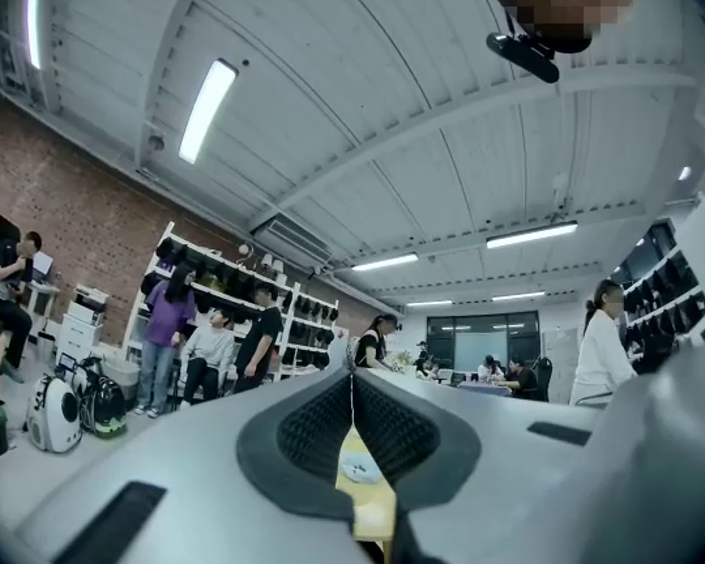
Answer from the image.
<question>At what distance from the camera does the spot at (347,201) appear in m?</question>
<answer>Depth: 2.56 meters.</answer>
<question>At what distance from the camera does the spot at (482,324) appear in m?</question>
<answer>Depth: 5.02 meters.</answer>
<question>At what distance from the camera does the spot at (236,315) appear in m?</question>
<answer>Depth: 2.35 meters.</answer>
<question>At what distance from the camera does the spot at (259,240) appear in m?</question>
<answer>Depth: 3.22 meters.</answer>
